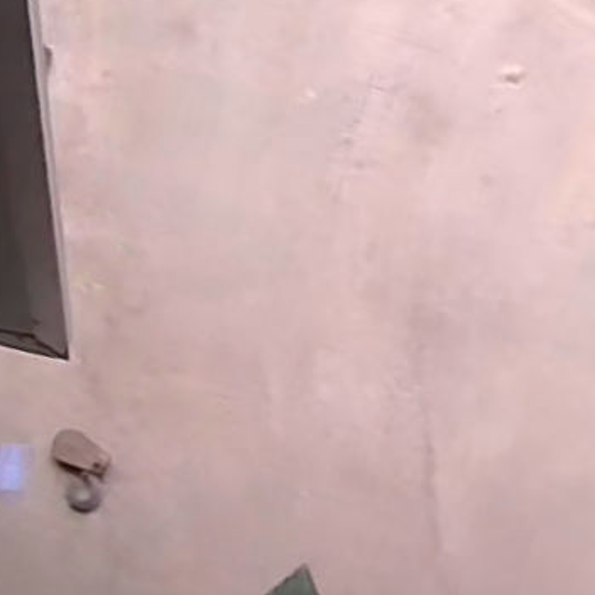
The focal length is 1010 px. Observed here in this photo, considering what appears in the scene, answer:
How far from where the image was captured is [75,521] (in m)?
1.654

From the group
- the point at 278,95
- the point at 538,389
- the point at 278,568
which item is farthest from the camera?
the point at 278,95

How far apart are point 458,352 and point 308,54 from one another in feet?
2.434

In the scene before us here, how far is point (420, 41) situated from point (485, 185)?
0.375m

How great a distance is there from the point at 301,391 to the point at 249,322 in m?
0.193

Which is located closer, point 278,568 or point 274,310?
point 278,568

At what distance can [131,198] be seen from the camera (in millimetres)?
2036

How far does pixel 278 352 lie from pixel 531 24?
0.957 metres

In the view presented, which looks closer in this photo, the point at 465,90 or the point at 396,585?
the point at 396,585

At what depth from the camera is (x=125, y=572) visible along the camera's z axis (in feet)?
5.306

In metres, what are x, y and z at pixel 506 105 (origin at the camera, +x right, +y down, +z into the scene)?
(0.431, -0.391, 2.206)

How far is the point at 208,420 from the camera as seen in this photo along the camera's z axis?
5.878 feet

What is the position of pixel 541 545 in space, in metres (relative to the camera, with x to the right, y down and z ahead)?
(0.438, 0.444, 1.799)

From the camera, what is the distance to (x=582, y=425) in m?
1.888

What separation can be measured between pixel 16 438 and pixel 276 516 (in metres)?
0.470

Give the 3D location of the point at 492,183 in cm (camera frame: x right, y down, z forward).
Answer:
(39.0, -22.3, 210.9)

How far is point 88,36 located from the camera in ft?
6.975

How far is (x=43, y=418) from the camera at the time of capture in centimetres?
173.9

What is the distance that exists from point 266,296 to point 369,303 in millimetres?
201

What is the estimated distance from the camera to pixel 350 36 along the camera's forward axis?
2.257m

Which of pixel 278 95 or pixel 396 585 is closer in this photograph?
pixel 396 585

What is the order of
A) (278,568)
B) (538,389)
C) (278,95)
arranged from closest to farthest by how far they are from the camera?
1. (278,568)
2. (538,389)
3. (278,95)

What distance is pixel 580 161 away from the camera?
83.34 inches
